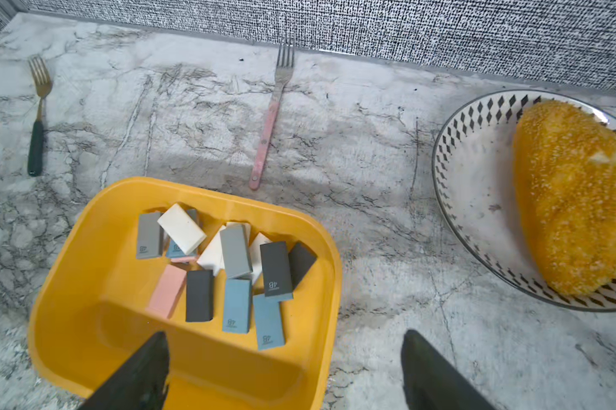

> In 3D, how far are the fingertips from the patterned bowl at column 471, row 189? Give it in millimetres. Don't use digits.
two hundred eighty-eight millimetres
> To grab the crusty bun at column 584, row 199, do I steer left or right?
right
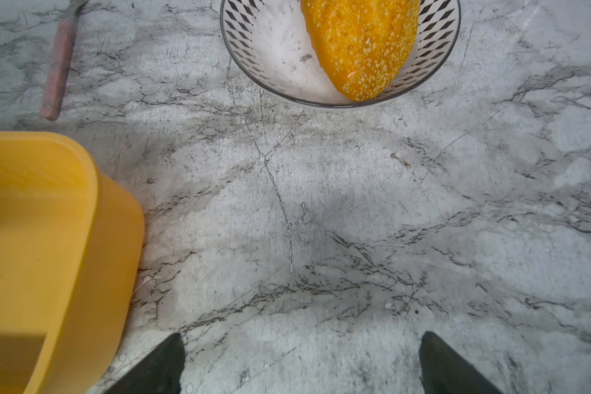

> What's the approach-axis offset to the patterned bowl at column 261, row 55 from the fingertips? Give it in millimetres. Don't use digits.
two hundred twelve millimetres
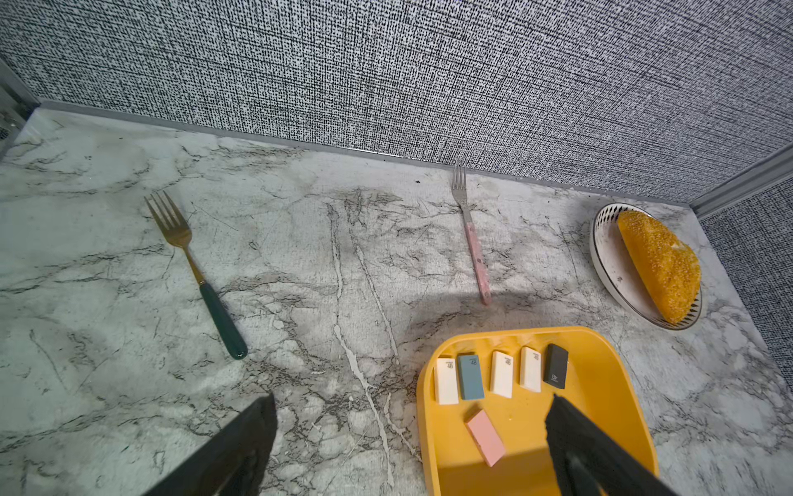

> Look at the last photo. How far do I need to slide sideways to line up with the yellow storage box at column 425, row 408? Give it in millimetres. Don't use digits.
right: eighteen millimetres
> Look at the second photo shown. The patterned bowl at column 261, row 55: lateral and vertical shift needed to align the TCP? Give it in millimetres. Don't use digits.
left: forty-two millimetres, then up: one hundred eight millimetres
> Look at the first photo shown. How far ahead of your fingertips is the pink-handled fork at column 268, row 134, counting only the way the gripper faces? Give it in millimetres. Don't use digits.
two hundred eighty-five millimetres
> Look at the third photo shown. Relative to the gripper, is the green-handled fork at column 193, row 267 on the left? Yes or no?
yes
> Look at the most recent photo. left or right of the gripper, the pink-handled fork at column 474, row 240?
right
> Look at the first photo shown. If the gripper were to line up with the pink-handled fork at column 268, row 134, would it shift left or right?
left
